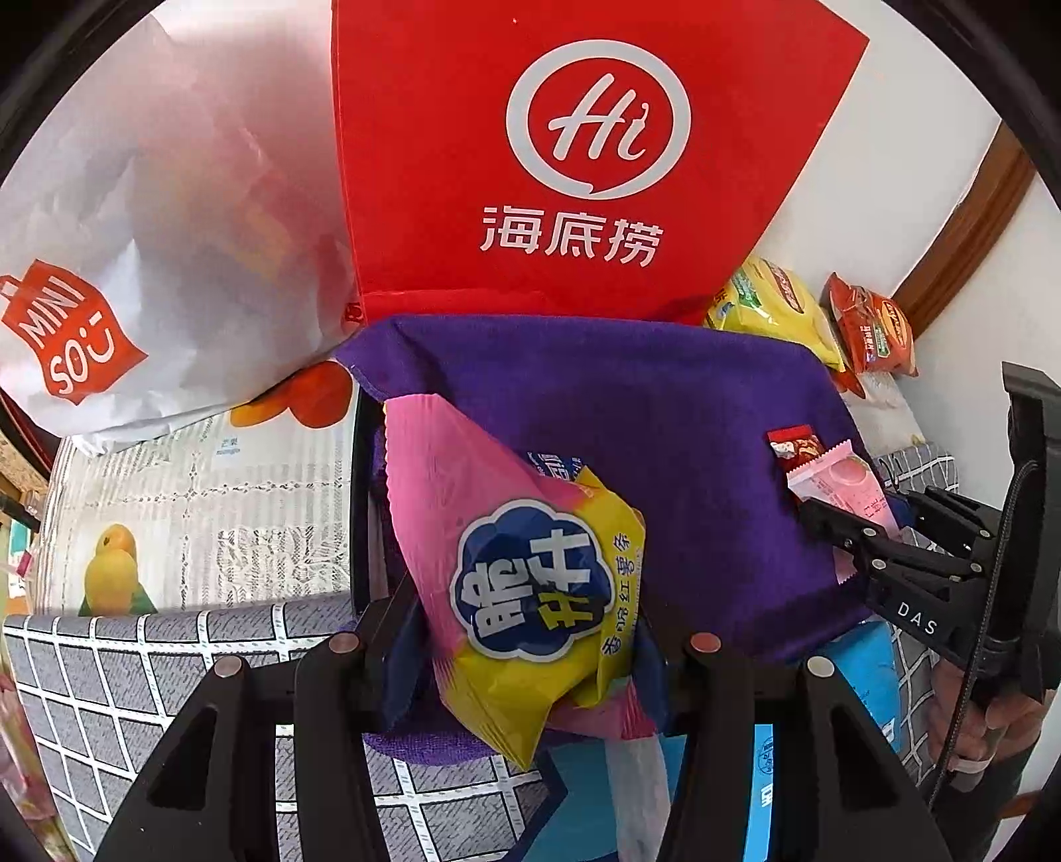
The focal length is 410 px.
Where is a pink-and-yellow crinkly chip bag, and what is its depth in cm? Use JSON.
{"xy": [524, 563], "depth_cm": 8.3}
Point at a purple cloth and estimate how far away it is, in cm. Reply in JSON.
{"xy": [668, 411], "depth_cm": 24.3}
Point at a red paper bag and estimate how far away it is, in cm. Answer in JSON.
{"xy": [536, 156], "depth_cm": 14.3}
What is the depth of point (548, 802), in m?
0.13
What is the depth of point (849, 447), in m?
0.18
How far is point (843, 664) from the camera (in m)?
0.12
